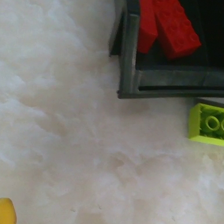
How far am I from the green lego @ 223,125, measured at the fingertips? Around 16.0 cm to the green lego @ 223,125.
